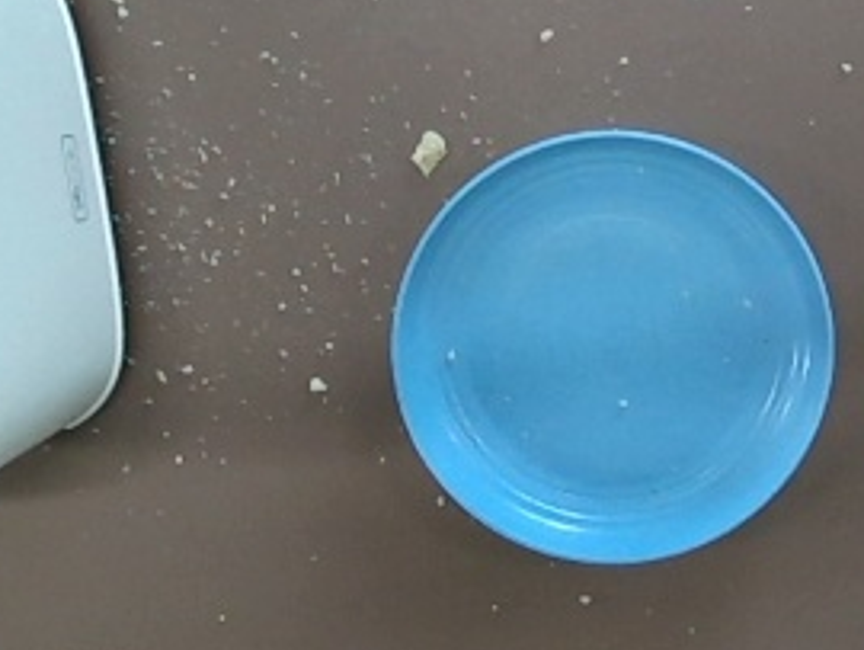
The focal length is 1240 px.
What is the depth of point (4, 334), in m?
0.456
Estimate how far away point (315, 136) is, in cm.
56.7
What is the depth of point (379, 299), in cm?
57.6
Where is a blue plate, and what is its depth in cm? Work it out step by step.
Location: (612, 305)
Opposite edges: (395, 347), (833, 347)
Apparent size = 833 - 395 = 438 px
True size ~ 19.7 cm
Distance = focal length * true size / apparent size = 1240 * 19.7 / 438 = 55.8 cm
